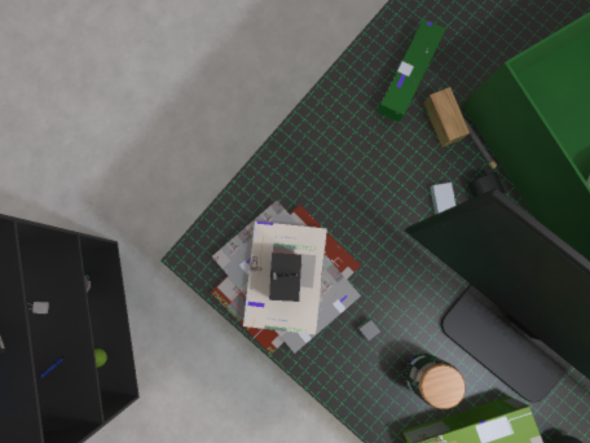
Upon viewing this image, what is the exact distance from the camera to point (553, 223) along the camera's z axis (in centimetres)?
85.2

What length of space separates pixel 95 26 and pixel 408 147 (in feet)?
4.260

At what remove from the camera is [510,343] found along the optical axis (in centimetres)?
85.5

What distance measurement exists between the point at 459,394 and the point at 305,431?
35.01 inches

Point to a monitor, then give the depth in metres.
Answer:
(550, 310), 0.632 metres

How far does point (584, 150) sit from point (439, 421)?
1.805 feet

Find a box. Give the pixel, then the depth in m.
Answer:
[472, 439], 0.776 m

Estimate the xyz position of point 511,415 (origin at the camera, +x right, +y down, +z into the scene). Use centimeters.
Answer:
(35.1, 31.6, 78.2)

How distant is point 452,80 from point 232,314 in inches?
23.22

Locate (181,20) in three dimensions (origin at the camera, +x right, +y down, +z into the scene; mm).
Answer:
(-394, -691, 1672)

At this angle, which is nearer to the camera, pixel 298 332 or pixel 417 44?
pixel 298 332

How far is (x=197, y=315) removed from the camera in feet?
5.073

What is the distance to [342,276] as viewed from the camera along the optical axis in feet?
2.785

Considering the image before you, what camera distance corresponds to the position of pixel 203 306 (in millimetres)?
1550

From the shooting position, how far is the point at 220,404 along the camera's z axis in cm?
151.1

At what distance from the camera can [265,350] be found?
33.60 inches

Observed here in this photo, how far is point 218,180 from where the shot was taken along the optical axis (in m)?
1.605
